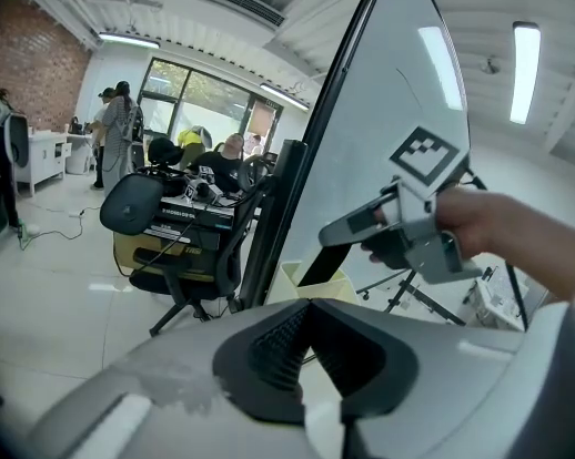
The range from the camera to the point at (x=276, y=337) is 75 mm.
Checking the point at (x=215, y=130) against the point at (x=244, y=305), the farther from the camera turns out to be the point at (x=215, y=130).
The camera's distance to the point at (x=271, y=93) is greater than its distance to the box located at (x=326, y=289) by 2719 mm.
As far as I can tell, the point at (x=405, y=285) is 1010 mm from the camera.
Of the point at (x=191, y=247) and the point at (x=270, y=109), the one farther from the camera is the point at (x=270, y=109).
A straight line from the box located at (x=326, y=289) to the point at (x=405, y=285) would be 1131 mm long.
The estimated distance from the point at (x=215, y=130) to the point at (x=271, y=93) is 1453 mm.
